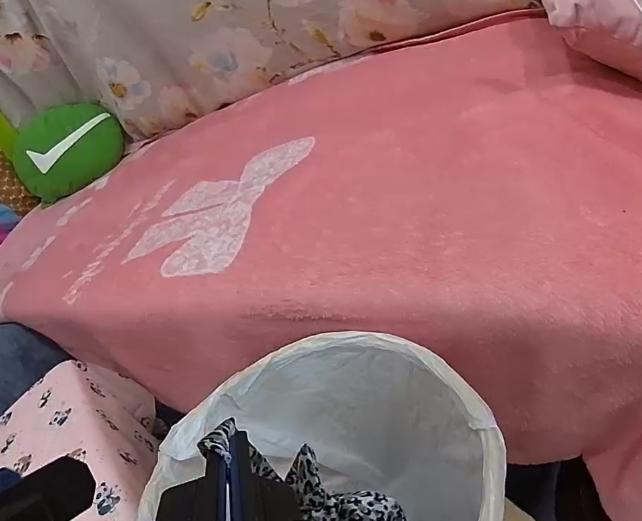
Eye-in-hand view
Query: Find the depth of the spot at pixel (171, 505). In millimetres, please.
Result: about 80 millimeters
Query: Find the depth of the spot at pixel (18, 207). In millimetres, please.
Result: about 1080 millimeters
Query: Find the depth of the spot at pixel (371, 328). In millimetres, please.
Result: about 320 millimeters
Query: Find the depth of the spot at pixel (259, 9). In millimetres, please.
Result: about 806 millimeters
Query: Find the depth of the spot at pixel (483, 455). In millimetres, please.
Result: about 213 millimeters
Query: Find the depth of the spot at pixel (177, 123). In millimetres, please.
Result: about 1136 millimeters
